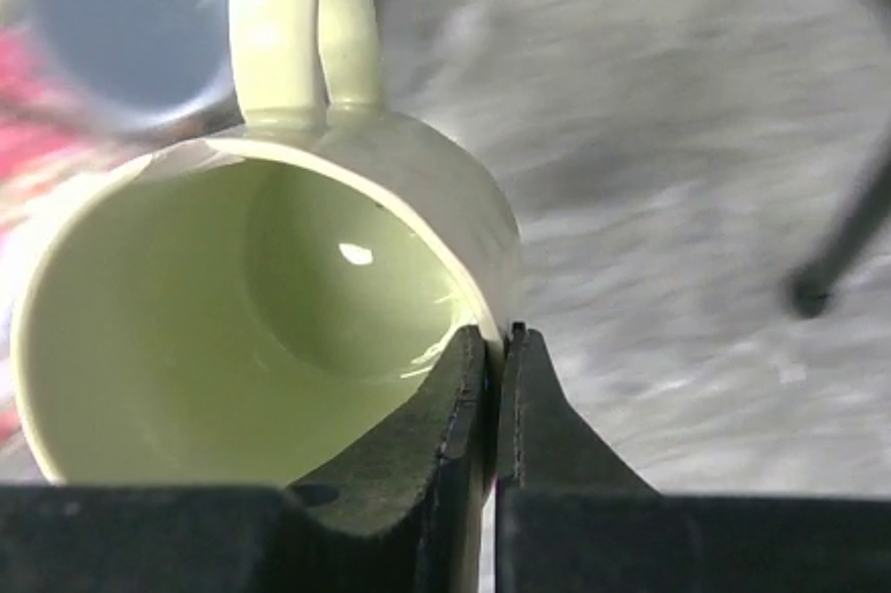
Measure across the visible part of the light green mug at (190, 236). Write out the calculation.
Physical size: about 7.8 cm
Opposite edges: (13, 334), (406, 118)
Size in pixels = sqrt((406 - 13)^2 + (334 - 118)^2) = 448 px
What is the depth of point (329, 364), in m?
0.19
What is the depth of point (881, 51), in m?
0.30
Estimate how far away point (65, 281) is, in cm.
13.8
